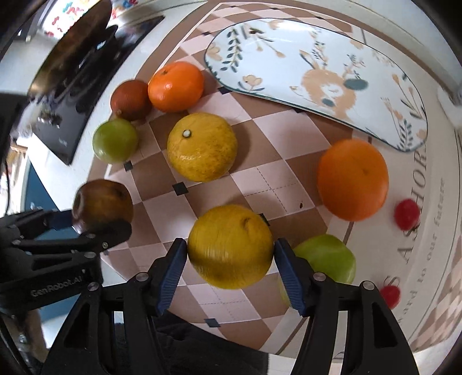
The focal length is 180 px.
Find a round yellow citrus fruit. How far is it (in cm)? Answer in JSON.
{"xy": [230, 245], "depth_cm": 9.9}
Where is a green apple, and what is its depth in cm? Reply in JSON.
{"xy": [326, 257], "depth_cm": 9.6}
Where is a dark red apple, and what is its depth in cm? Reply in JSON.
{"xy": [102, 203], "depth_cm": 12.5}
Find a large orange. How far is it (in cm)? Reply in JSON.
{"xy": [352, 179], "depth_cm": 9.7}
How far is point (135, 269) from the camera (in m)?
0.177
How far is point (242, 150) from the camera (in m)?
0.164
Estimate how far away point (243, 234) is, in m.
0.102
